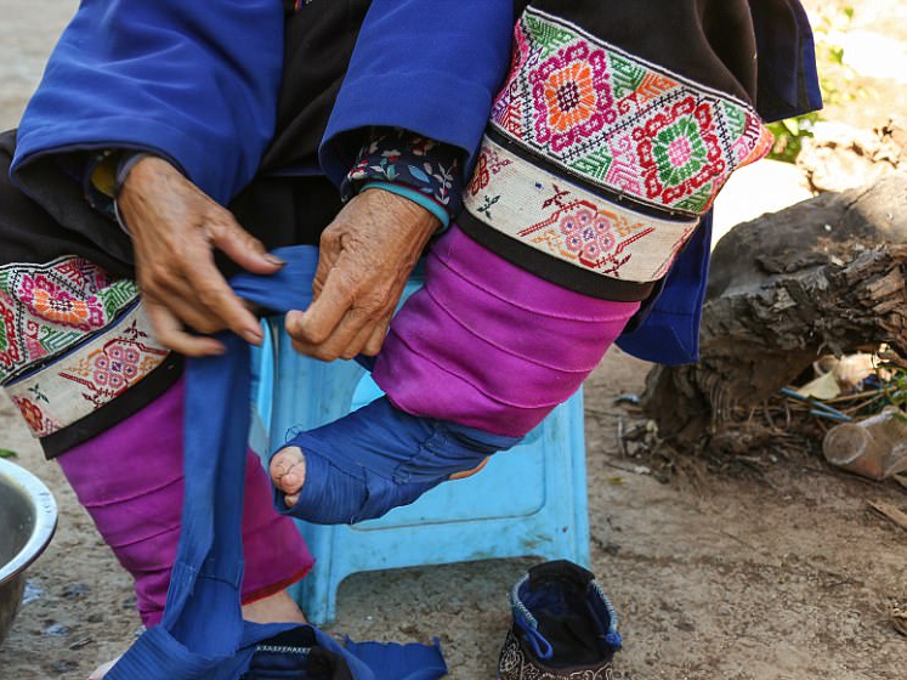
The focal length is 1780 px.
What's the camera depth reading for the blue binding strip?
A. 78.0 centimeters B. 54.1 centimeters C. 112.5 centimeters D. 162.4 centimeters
C
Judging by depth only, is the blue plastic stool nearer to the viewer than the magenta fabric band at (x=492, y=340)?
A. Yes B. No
B
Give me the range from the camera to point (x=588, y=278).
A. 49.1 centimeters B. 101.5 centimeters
B
